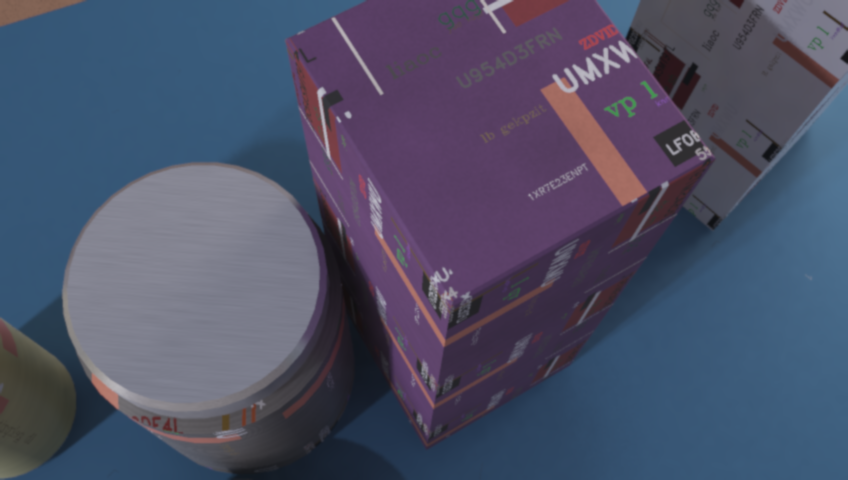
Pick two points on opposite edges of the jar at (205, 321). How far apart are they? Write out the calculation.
Real size ≈ 8.0 cm
Endpoints: (74, 345), (343, 296)
Apparent size = sqrt((343 - 74)^2 + (345 - 296)^2) = 273 px
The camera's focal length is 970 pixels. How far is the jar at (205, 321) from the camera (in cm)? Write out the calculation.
Depth = focal length * real size / apparent size = 970 * 8.0 / 273 = 28.4 cm
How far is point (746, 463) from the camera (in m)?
0.387
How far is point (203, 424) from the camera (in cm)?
28.6
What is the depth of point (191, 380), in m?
0.273
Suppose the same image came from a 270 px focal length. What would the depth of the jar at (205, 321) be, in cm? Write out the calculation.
Depth = focal length * real size / apparent size = 270 * 8.0 / 273 = 7.9 cm
